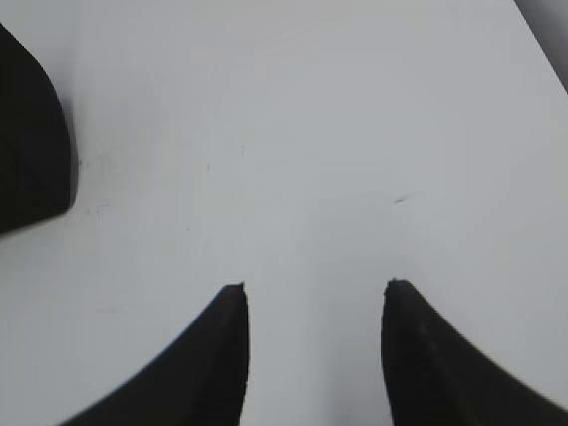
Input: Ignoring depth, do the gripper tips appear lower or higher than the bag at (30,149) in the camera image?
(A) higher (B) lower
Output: (B)
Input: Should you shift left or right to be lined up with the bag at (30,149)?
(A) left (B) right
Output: (A)
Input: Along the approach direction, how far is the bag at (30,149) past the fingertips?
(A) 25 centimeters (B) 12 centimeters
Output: (A)
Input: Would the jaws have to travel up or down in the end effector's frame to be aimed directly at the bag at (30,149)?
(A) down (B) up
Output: (A)
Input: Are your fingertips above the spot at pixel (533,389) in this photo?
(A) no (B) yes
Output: (B)
